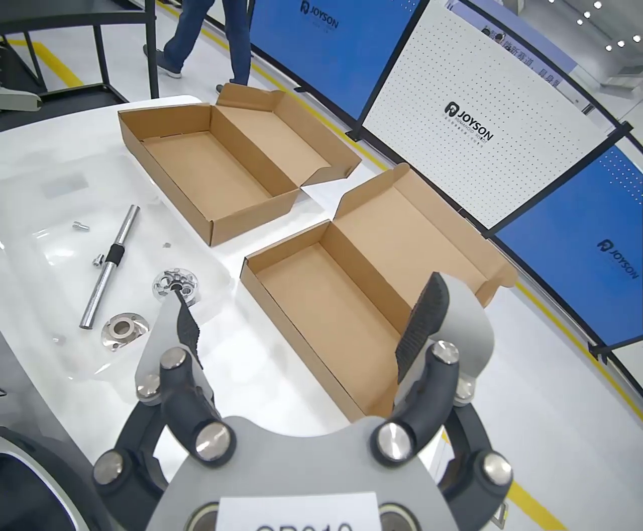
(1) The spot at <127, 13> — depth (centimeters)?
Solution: Its depth is about 62.4 cm.
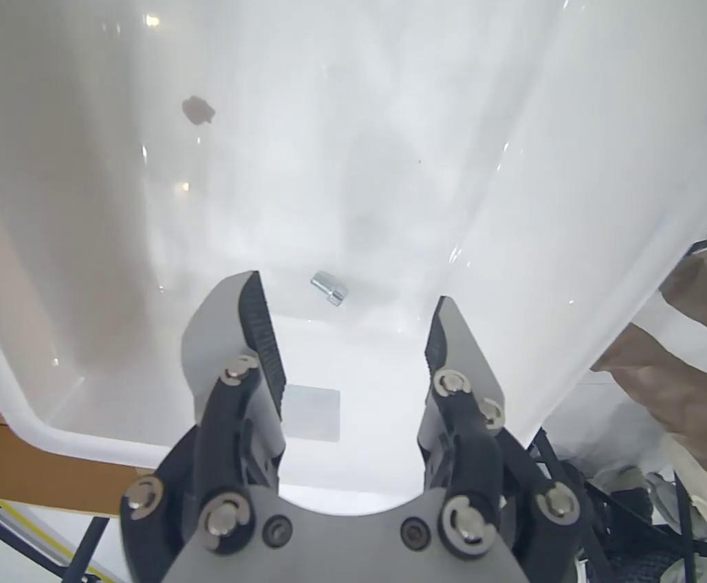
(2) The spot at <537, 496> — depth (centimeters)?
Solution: Its depth is about 6.9 cm.
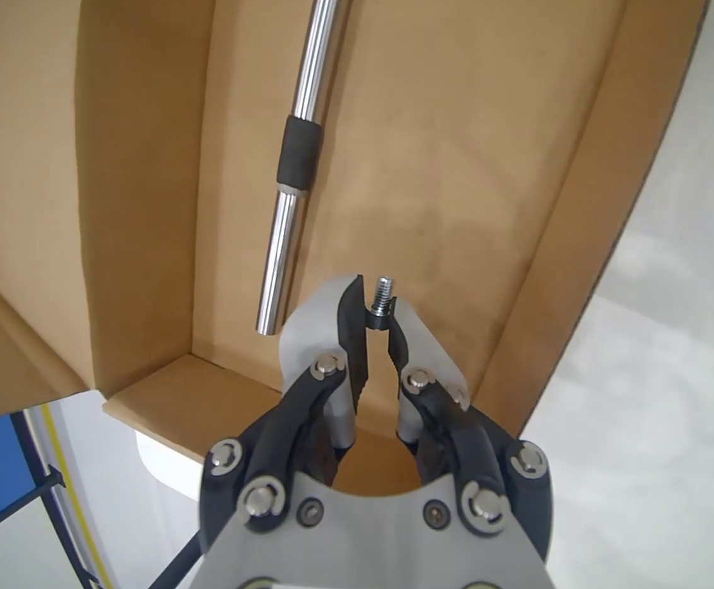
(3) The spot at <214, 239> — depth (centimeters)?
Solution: Its depth is about 19.2 cm.
